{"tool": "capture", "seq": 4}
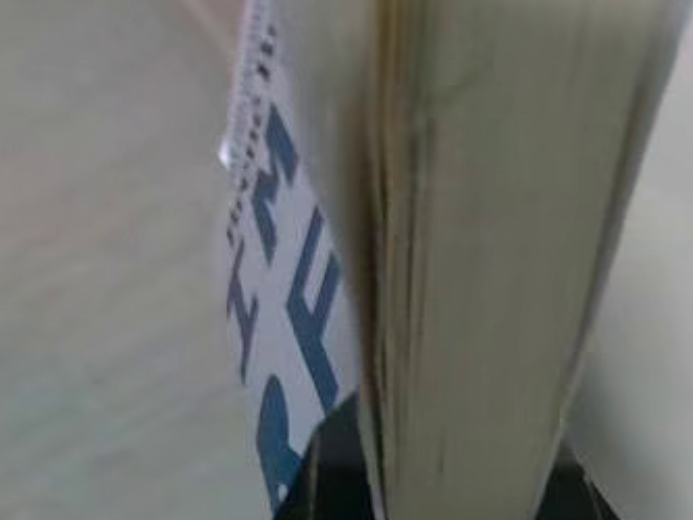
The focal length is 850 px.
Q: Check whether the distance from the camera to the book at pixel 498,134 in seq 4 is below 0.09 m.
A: yes
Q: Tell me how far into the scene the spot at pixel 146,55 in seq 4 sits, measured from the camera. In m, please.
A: Depth: 0.856 m.
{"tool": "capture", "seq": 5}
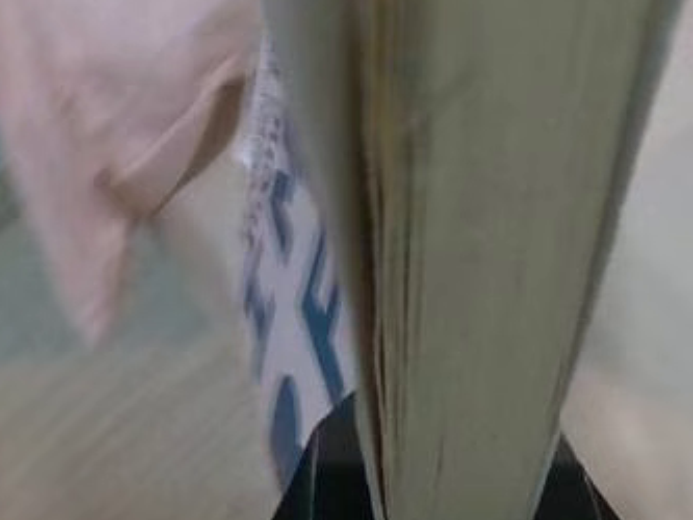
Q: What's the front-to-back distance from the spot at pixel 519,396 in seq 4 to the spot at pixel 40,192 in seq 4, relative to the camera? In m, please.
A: 0.770 m behind.
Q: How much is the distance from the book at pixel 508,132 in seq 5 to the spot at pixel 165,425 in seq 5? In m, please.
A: Straight line: 0.931 m.
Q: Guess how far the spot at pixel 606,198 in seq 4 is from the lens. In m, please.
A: About 0.058 m from the camera.
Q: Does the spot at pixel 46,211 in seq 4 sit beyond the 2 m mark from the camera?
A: no
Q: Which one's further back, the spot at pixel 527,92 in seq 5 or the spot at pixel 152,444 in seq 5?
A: It would be the spot at pixel 152,444 in seq 5.
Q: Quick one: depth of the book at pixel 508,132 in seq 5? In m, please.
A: 0.059 m, roughly.
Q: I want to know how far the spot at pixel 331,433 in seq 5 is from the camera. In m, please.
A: It's about 0.080 m away.
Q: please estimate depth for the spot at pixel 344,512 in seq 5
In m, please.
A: It's roughly 0.072 m from the lens.
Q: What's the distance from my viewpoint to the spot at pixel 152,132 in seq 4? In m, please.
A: It's roughly 0.833 m from the lens.
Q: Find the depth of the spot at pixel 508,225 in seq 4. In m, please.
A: It's roughly 0.057 m from the lens.
